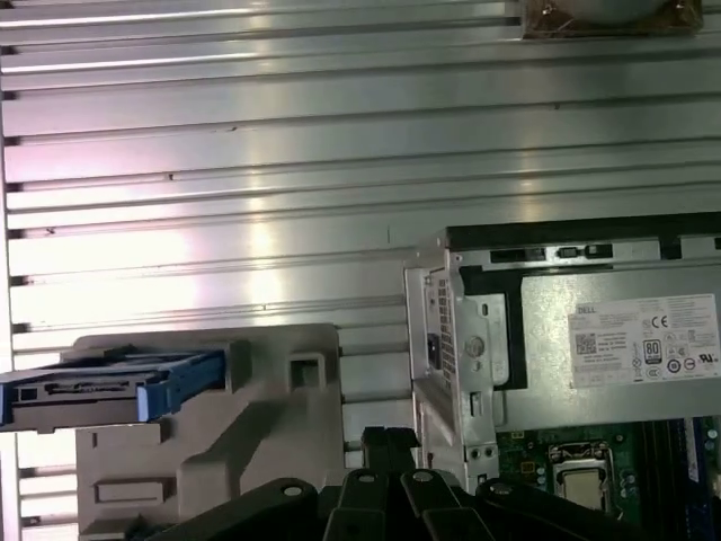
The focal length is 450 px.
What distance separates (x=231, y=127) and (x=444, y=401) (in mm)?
282

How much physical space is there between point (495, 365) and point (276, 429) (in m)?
0.22

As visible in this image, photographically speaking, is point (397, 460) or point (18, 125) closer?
point (397, 460)

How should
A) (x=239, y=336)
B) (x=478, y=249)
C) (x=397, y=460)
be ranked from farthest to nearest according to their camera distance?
(x=239, y=336) > (x=478, y=249) > (x=397, y=460)

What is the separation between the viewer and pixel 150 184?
0.38 meters

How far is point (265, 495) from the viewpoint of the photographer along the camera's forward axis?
0.10 meters

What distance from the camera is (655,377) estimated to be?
222 mm

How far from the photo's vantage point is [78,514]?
1.165 ft

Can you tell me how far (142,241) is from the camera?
376 mm

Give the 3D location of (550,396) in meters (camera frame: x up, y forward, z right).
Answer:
(-0.059, 0.220, 0.095)

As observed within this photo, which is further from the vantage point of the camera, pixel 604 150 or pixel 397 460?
pixel 604 150

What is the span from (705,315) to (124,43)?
18.40 inches

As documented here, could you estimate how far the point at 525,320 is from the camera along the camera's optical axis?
0.22 metres

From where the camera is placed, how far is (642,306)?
0.22 metres

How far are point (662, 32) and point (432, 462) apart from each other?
0.41m

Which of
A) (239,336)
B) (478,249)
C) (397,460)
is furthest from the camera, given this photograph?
(239,336)

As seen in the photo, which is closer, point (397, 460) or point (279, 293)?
point (397, 460)

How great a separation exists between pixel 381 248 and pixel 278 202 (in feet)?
0.31

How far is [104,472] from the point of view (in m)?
0.36

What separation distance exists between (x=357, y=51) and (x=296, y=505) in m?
0.38

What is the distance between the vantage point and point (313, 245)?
377mm

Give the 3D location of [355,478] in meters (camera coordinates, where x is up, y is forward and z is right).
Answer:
(-0.050, 0.111, -0.001)

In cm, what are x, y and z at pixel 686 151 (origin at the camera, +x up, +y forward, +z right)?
(11.0, 38.7, 28.8)
